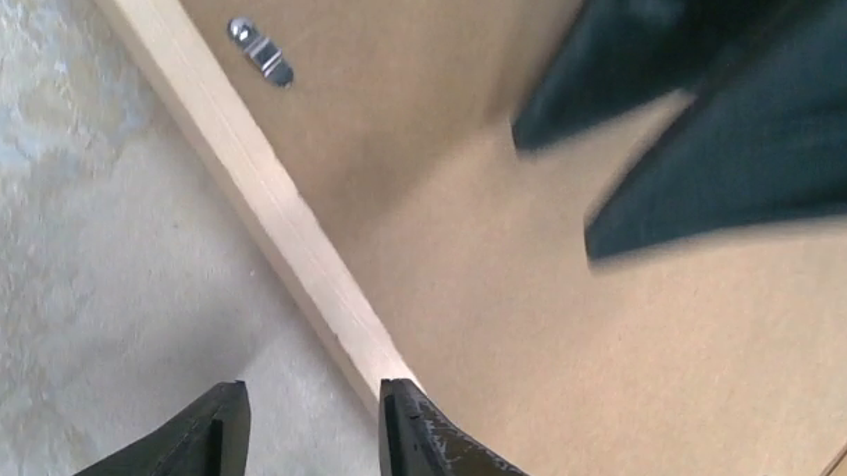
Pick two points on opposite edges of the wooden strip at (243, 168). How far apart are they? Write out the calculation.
Real size ≈ 1.7 cm
Edge pixels: (219, 185), (272, 151)
Size in the image = √((272 - 219)² + (185 - 151)²) = 63 px
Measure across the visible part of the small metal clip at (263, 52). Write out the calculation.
Real size ≈ 2.3 cm
Edge pixels: (234, 19), (290, 83)
Size in the image = √((290 - 234)² + (83 - 19)²) = 85 px
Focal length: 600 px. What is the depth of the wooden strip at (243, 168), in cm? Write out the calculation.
Distance = focal length × real size / size in the image = 600 × 1.7 / 63 = 16.2 cm
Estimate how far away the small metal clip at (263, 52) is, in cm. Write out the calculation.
Distance = focal length × real size / size in the image = 600 × 2.3 / 85 = 16.2 cm
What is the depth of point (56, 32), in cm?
15.7
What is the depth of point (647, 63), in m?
0.166
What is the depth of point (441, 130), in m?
0.194
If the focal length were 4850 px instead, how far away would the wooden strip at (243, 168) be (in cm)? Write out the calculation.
Distance = focal length × real size / size in the image = 4850 × 1.7 / 63 = 130.9 cm
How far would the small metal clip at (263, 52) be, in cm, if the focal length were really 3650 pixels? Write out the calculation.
Distance = focal length × real size / size in the image = 3650 × 2.3 / 85 = 98.8 cm
